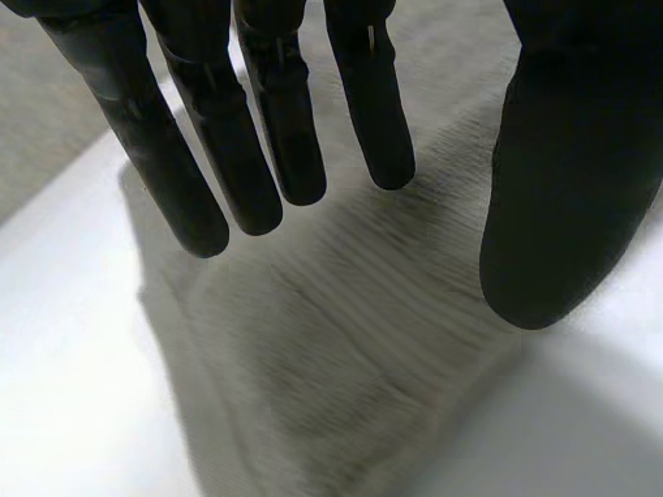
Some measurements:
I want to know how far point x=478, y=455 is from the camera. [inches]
around 5.2 in
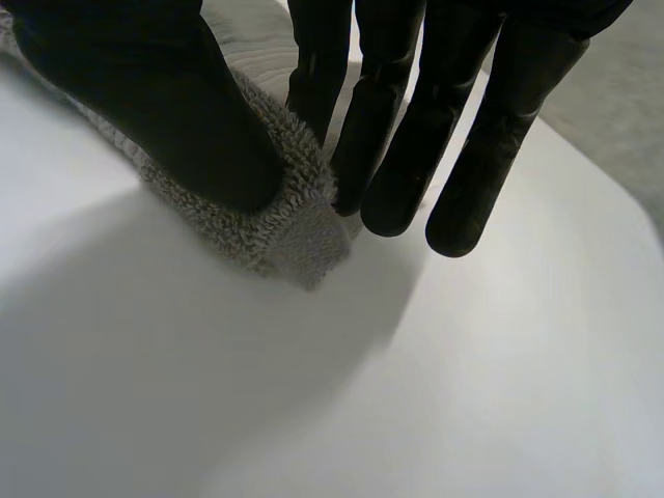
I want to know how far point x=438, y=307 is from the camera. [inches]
around 6.5 in
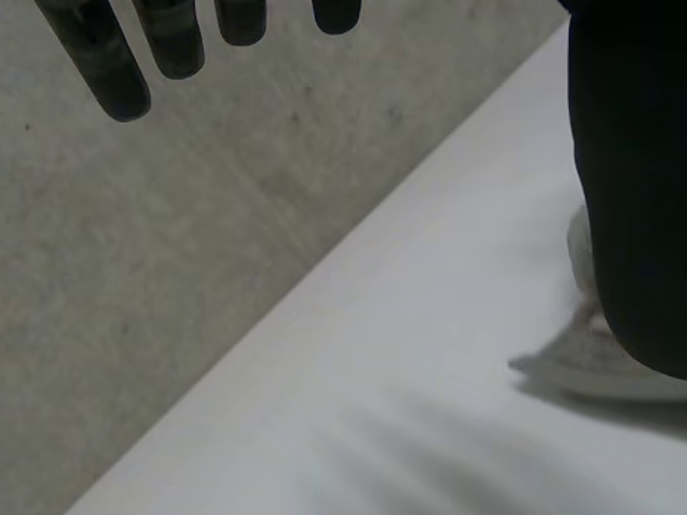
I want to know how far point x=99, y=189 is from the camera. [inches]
around 24.3 in
